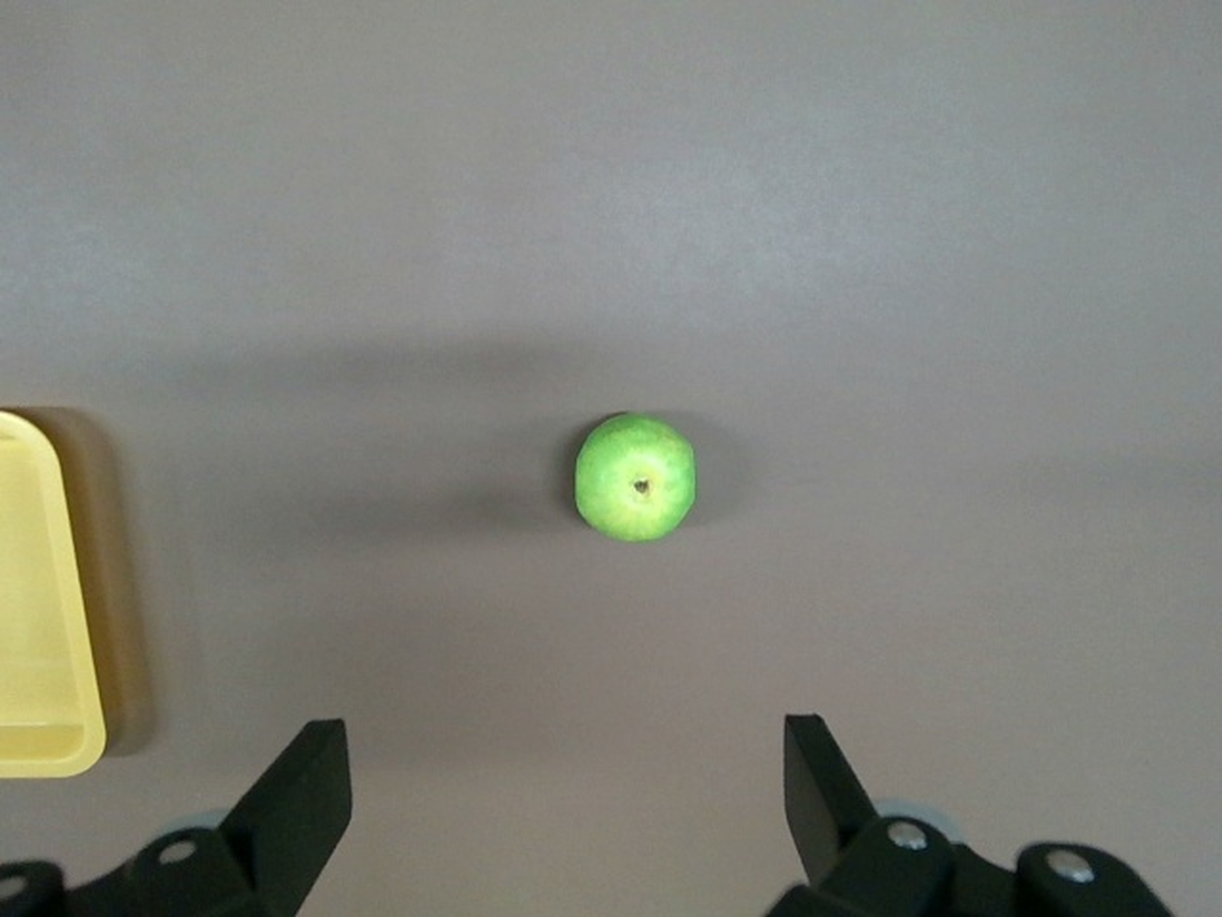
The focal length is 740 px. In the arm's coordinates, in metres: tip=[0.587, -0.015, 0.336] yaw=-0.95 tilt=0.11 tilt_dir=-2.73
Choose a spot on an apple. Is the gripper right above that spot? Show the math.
Apple: at (634, 488)
Where the gripper would land: (602, 459)
Gap right in the image ≈ 0.019 m
Gap up in the image ≈ -0.017 m
Image right, in the arm's axes = (cos(yaw), sin(yaw)) = (cos(-0.95), sin(-0.95)) = (0.582, -0.813)
Image up, in the arm's axes = (-sin(yaw), cos(yaw)) = (0.813, 0.582)
Move = gap right × image right + gap up × image up = 0.019 × (0.582, -0.813) + (-0.017) × (0.813, 0.582) = (-0.003, -0.025) m
Goal = tip + move = (0.587, -0.015) + (-0.003, -0.025) = (0.584, -0.040) m
Length of the move = √((-0.003)² + (-0.025)²) = 0.025 m
Lined up (within 0.02 m)? 0.025 ≥ 0.02, so no
